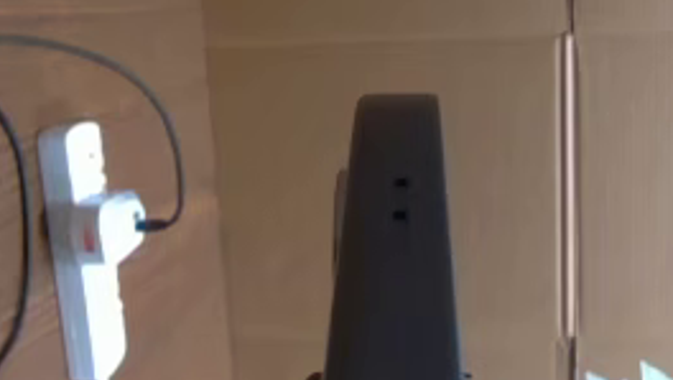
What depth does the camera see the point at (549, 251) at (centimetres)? 101.1
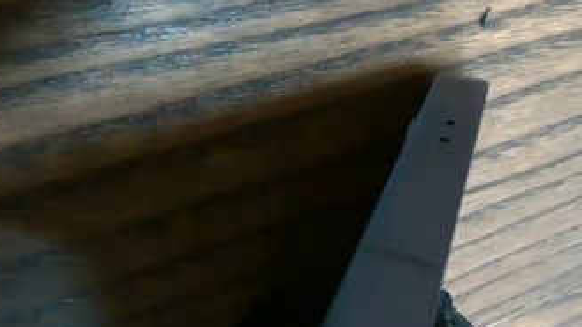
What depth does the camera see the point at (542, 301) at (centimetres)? 14.0
